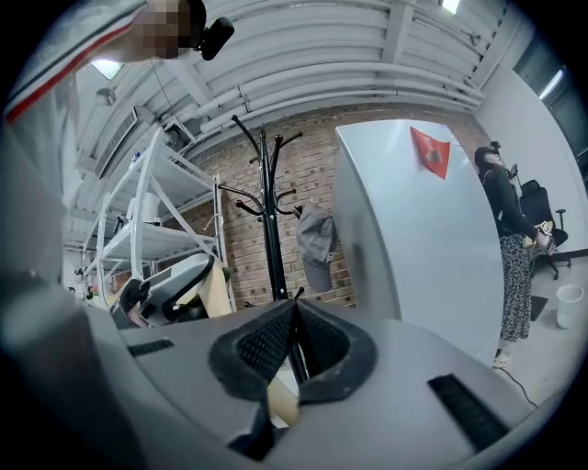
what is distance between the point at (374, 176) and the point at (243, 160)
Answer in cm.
Roughly 124.2cm.
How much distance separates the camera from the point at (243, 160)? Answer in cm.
Roughly 119.7cm.
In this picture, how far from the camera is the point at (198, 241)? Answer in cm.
Roughly 77.4cm.
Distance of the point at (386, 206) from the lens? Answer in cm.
Roughly 30.4cm.
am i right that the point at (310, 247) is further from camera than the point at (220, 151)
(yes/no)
No.
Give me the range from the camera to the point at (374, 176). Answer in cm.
Roughly 32.0cm.
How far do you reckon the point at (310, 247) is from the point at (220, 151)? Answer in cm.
Roughly 153.3cm.
